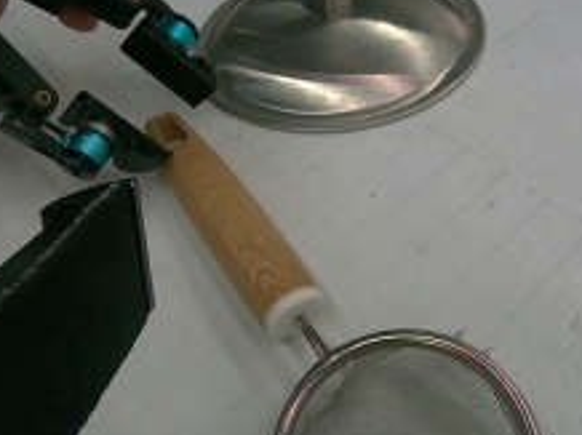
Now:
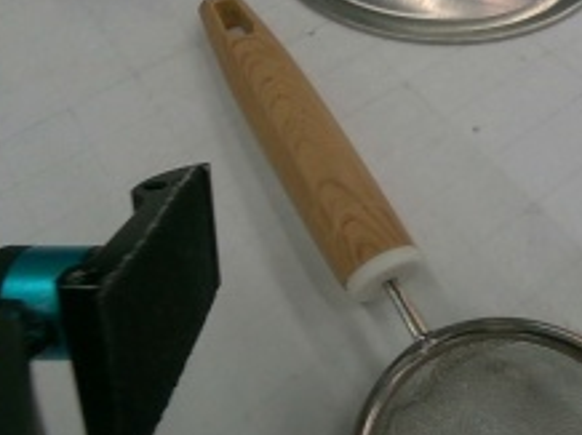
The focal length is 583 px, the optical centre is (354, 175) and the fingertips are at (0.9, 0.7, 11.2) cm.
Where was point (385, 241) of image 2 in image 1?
[291, 285]
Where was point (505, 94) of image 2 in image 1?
[396, 164]
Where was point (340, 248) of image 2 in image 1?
[257, 295]
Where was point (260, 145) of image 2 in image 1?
[195, 228]
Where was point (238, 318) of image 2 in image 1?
[184, 368]
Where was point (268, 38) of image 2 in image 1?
[199, 144]
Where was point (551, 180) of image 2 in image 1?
[434, 225]
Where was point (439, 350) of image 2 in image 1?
[340, 364]
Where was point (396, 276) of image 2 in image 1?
[303, 311]
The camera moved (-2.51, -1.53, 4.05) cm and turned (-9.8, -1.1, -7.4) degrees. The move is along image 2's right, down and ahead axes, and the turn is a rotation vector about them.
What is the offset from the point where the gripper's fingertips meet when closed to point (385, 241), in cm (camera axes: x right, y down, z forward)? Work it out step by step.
Same point in image 1: (291, 285)
Lens distortion: small
Corrected for the turn = (291, 285) rotated by (9.8, 1.1, 7.4) degrees = (296, 176)
Parallax in x = 296 - 385 = -89 px
Pixels from centre = 296 - 354 = -58 px
Depth = (focal length * move right - pixels from centre * move ahead) / parallax = (583 * (-2.51) - (-58) * 4.05) / (-89) = (-1463.33 - (-234.9)) / (-89) = -1228.43 / (-89) = 13.8 cm
Right of the camera = (x - centre x) * depth / focal length = (385 - 354) * 13.8 / 583 = 0.7 cm
Down from the camera = (y - centre y) * depth / focal length = (241 - 175) * 13.8 / 583 = 1.6 cm
From the fingertips = (right, down, depth) - fingertips = (0.7, 1.6, 13.8) - (0.9, 0.7, 11.2) = (-0.2, 0.9, 2.6) cm
Would the fingertips close on that exact spot? no
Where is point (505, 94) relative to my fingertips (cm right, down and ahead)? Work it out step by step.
Same point in image 1: (396, 164)
Lens distortion: small
Corrected for the turn = (396, 164) rotated by (9.8, 1.1, 7.4) degrees = (416, 70)
Parallax in x = 416 - 505 = -89 px
Pixels from centre = 416 - 354 = 62 px
Depth = (focal length * move right - pixels from centre * move ahead) / parallax = (583 * (-2.51) - 62 * 4.05) / (-89) = (-1463.33 - 251.1) / (-89) = -1714.43 / (-89) = 19.3 cm
Right of the camera = (x - centre x) * depth / focal length = (505 - 354) * 19.3 / 583 = 5.0 cm
Down from the camera = (y - centre y) * depth / focal length = (94 - 175) * 19.3 / 583 = -2.7 cm
From the fingertips = (right, down, depth) - fingertips = (5.0, -2.7, 19.3) - (0.9, 0.7, 11.2) = (4.1, -3.4, 8.1) cm
Would the fingertips close on that exact spot? no
